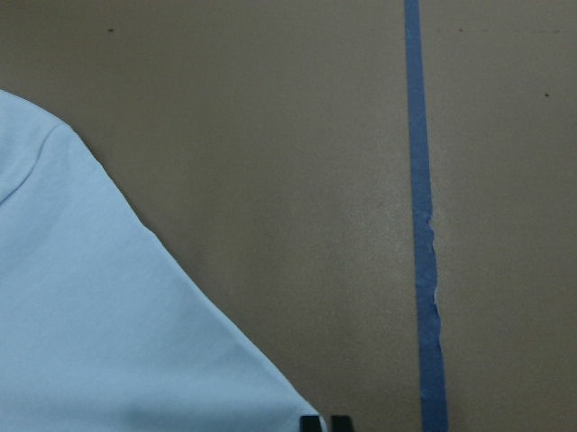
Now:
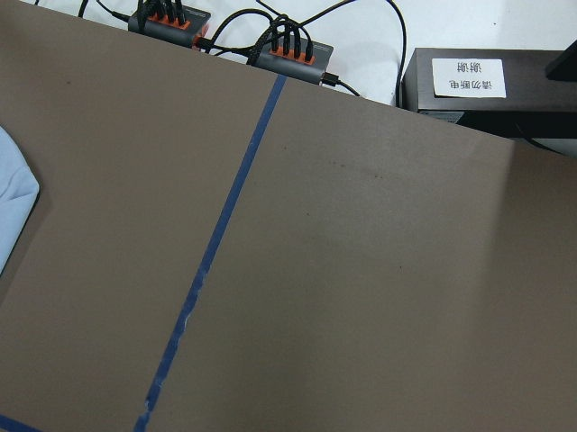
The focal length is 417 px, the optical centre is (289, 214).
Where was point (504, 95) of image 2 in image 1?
out of view
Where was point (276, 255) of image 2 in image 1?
[531, 162]
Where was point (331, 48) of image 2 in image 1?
out of view
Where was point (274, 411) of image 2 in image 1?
out of view
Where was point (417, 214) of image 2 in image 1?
out of view
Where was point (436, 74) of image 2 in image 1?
out of view
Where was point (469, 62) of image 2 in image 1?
out of view
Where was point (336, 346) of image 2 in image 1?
out of view
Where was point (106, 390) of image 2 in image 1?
out of view
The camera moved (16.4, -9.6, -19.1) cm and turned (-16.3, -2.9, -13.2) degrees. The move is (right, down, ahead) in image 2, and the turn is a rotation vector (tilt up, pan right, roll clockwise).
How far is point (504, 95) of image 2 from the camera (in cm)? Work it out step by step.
In image 1: out of view, so can't triangulate
Estimated depth ≈ 46.8 cm
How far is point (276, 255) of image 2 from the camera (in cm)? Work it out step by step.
In image 1: (531, 162)
Lens distortion: small
Without the rotation = (531, 162) rotated by (16.3, 2.9, 13.2) degrees = (596, 98)
Disparity in x = 596 - 276 = 320 px
Pixels from centre = 596 - 289 = 307 px
Depth = (focal length * move right - pixels from centre * move ahead) / disparity = (417 * 16.4 - 307 * (-19.1)) / 320 = (6838.8 - (-5863.7)) / 320 = 12702.5 / 320 = 39.7 cm
